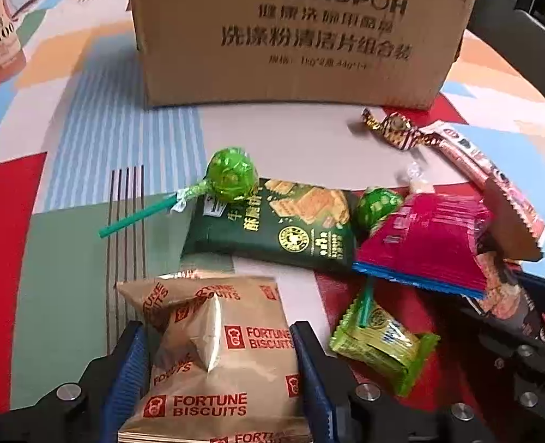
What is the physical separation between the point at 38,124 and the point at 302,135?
0.646 feet

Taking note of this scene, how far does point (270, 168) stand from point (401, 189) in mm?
83

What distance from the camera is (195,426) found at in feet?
0.245

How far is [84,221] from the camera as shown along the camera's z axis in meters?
0.159

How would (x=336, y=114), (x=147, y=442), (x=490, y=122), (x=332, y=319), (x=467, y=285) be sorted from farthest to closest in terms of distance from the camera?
(x=490, y=122)
(x=336, y=114)
(x=332, y=319)
(x=467, y=285)
(x=147, y=442)

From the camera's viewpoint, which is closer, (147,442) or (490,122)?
(147,442)

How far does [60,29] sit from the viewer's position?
1.058 ft

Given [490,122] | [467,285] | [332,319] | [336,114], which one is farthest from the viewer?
[490,122]

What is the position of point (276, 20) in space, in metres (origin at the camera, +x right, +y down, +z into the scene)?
(0.007, -0.121, 0.177)

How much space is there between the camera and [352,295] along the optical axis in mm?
154

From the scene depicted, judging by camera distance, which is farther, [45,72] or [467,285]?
[45,72]

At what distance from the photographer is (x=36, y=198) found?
0.536 ft

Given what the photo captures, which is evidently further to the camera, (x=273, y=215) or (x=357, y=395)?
(x=273, y=215)

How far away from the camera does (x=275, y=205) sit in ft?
0.543

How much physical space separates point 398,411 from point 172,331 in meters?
0.067

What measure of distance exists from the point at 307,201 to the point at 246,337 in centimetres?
9.3

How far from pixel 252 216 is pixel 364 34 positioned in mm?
146

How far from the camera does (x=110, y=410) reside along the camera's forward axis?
6.5cm

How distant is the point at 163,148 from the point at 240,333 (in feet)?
0.468

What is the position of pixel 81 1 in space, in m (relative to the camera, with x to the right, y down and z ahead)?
(-0.292, -0.374, 0.398)

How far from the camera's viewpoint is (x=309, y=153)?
0.679 feet

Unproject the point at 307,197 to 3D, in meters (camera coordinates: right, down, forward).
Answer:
(0.018, -0.012, 0.171)

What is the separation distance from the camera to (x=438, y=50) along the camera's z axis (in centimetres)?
20.6
